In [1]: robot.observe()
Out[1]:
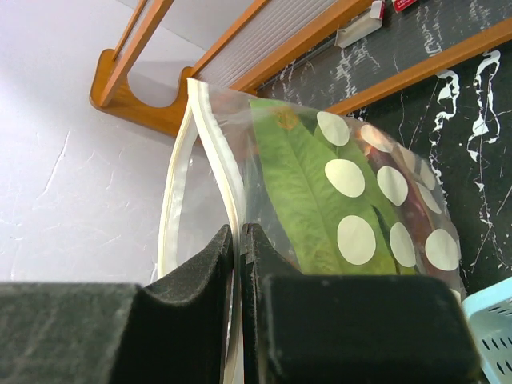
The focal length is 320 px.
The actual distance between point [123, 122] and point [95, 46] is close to 14 centimeters.
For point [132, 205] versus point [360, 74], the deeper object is point [132, 205].
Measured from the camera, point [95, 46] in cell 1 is 53 centimeters away.
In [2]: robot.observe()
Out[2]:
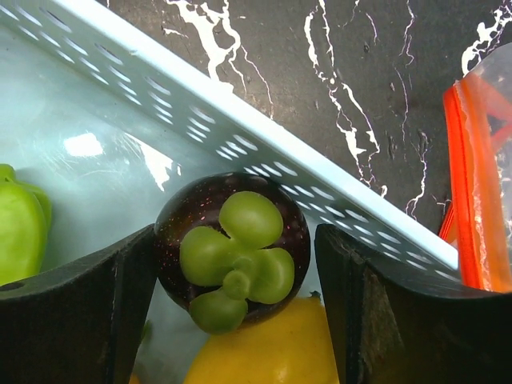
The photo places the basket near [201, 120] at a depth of 10 centimeters.
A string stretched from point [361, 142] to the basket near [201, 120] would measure 11 centimeters.
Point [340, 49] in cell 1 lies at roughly 51 centimeters from the camera.
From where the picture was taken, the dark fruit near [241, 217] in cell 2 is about 10 centimeters away.
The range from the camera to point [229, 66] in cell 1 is 48 centimeters.
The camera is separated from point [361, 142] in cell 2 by 18 centimeters.
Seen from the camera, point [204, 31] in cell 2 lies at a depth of 16 centimeters.
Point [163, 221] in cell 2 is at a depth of 11 centimeters.
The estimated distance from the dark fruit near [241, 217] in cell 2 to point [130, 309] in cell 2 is 5 centimeters.
